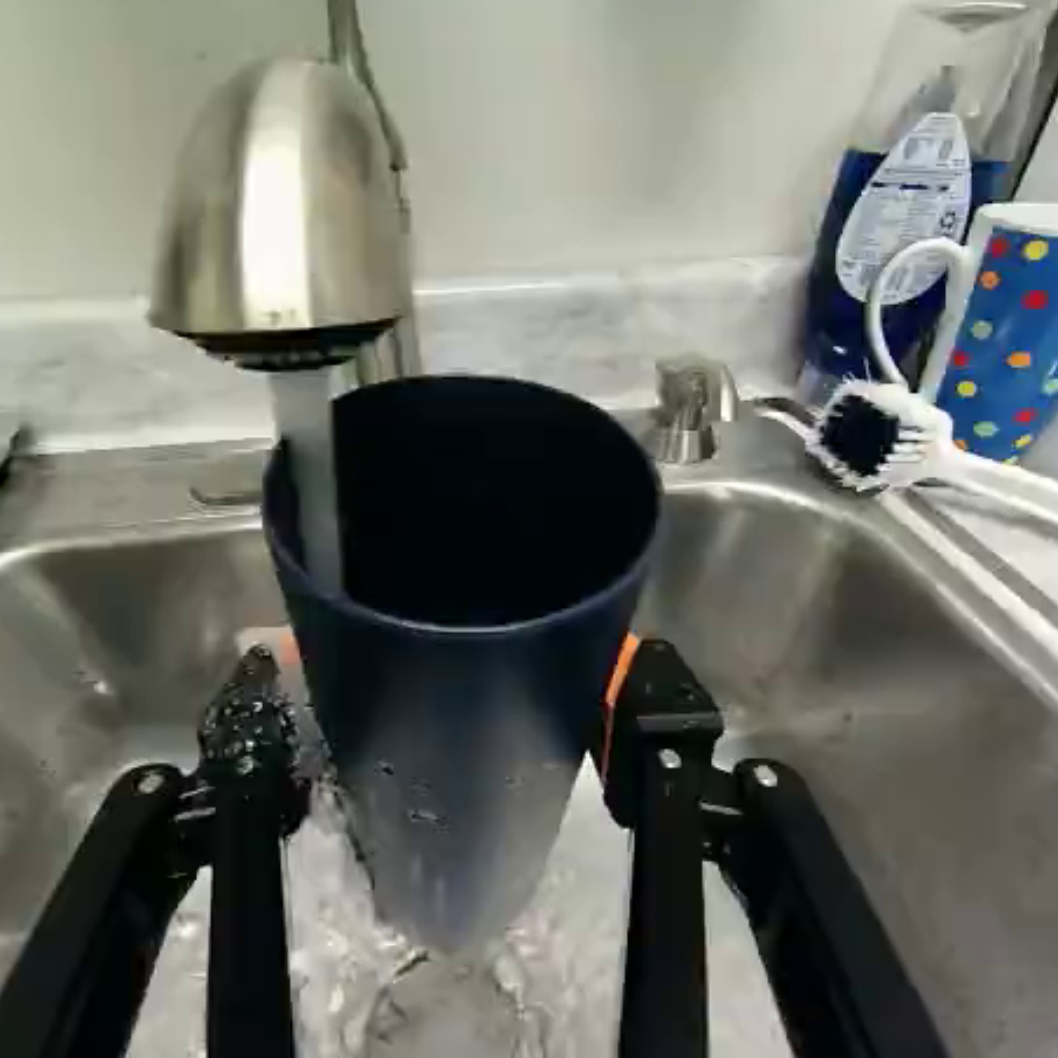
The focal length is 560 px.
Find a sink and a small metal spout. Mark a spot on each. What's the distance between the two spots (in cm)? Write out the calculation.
Sink: at (83, 663), depth ~ 35.1 cm
Small metal spout: at (689, 410), depth ~ 35.9 cm
Difference across the image ~ 41.8 cm
Depth difference = 35.9 - 35.1 = 0.8 cm
Total distance = sqrt(difference across the image**2 + depth difference**2) = sqrt(41.8**2 + 0.8**2) = 41.8 cm
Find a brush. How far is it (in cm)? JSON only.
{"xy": [881, 436], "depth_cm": 31.3}
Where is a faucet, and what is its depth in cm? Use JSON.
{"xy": [279, 216], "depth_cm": 10.0}
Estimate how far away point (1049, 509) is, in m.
0.294
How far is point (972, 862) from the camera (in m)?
0.259
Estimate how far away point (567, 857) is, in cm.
36.9
